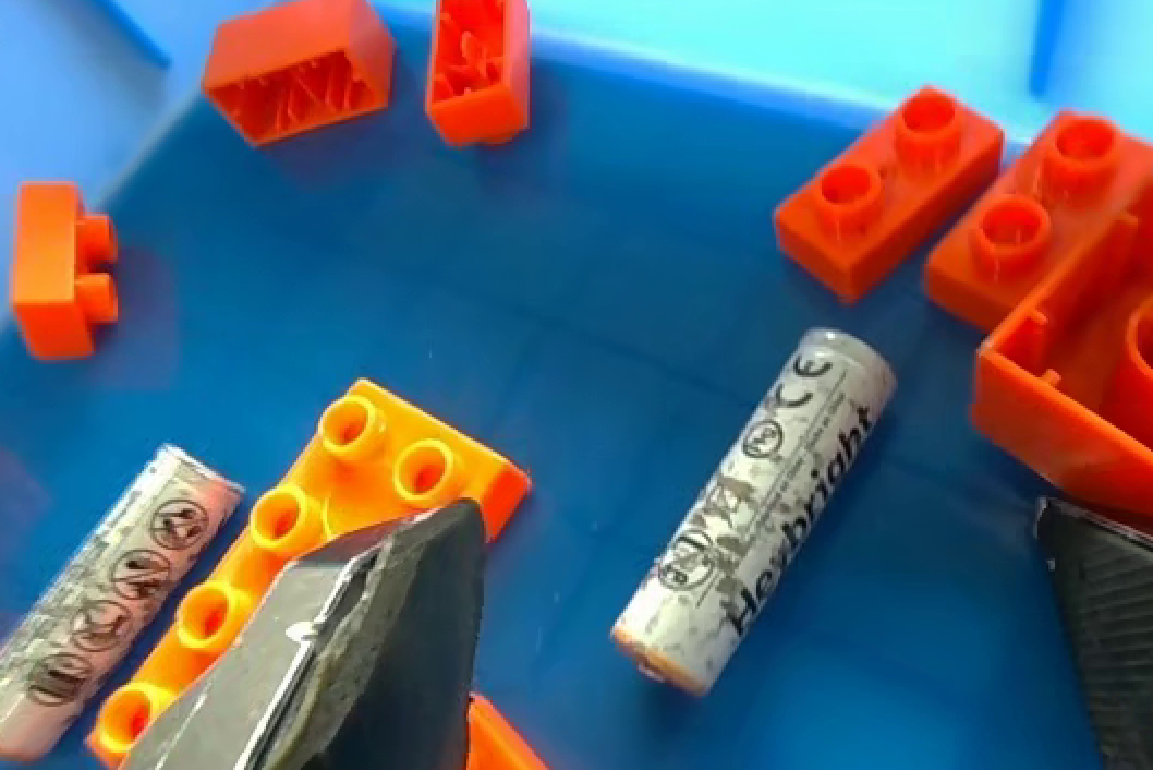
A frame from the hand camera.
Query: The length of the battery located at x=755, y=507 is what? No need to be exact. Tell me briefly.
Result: The longest visible dimension of the battery located at x=755, y=507 is 0.05 m.
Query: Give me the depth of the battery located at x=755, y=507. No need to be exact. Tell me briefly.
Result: The distance from the camera to the battery located at x=755, y=507 is 0.10 m.
